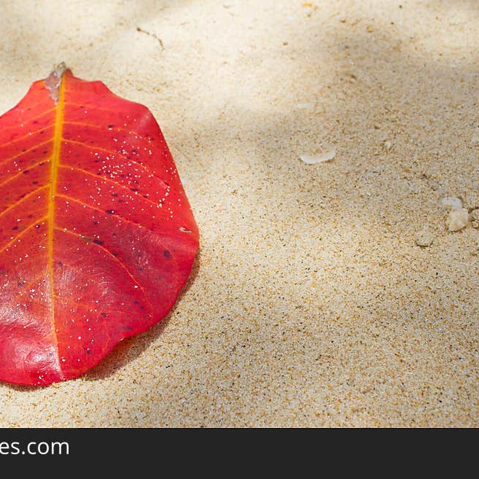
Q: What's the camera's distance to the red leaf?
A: approx. 14.8 in
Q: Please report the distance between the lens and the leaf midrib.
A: approx. 15.2 in
